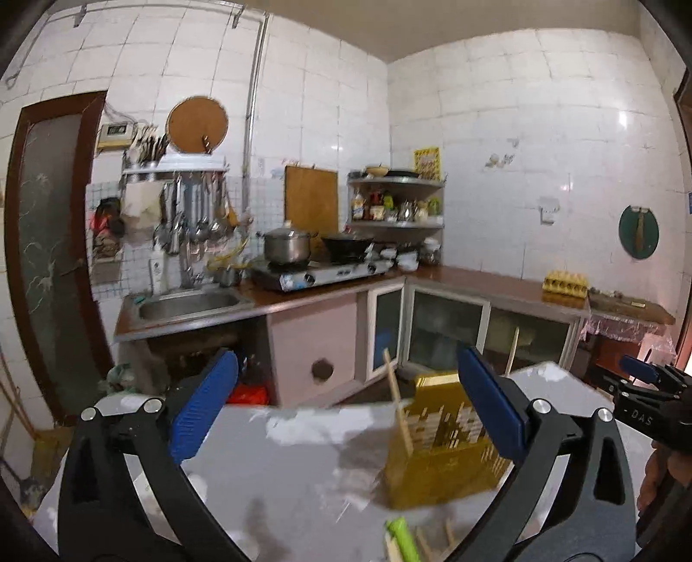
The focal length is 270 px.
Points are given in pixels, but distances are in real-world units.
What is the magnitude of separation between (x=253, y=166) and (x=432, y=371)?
5.482ft

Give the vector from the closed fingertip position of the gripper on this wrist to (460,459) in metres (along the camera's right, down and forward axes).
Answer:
(0.120, 0.157, 0.080)

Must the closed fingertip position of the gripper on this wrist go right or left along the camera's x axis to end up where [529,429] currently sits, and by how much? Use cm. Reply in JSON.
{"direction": "right", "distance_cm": 5.6}

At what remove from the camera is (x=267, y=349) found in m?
1.07

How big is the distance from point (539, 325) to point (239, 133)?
1.93 metres

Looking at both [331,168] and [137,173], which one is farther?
[331,168]

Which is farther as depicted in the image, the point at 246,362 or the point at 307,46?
the point at 307,46

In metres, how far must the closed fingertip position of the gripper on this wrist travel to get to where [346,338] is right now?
1.33

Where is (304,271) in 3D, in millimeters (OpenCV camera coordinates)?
(-190, -18, 1223)

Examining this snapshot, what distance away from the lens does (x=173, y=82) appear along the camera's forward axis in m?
0.96

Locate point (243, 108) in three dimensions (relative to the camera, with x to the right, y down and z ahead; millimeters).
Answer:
(-617, -1010, 1300)

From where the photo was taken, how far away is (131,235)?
102.5 cm

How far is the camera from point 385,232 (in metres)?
2.20

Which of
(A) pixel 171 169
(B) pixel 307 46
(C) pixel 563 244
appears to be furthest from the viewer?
(B) pixel 307 46

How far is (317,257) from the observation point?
1627 mm

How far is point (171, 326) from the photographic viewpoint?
75.4 centimetres

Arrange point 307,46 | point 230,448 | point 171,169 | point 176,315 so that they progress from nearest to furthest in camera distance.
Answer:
point 230,448, point 176,315, point 171,169, point 307,46

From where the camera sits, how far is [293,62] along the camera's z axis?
142.8 centimetres

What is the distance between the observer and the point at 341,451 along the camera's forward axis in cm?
33.9

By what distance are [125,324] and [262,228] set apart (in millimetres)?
998

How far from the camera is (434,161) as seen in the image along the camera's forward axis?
1932 millimetres

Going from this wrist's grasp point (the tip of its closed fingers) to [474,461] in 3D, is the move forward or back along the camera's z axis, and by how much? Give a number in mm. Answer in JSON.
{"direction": "forward", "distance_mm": 83}

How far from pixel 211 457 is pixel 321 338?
39.94 inches

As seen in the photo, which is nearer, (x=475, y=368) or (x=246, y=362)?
(x=475, y=368)

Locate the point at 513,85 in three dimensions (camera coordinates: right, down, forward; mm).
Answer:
(1214, -1383, 1279)

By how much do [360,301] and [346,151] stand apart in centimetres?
118.2

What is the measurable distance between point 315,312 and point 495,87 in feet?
6.63
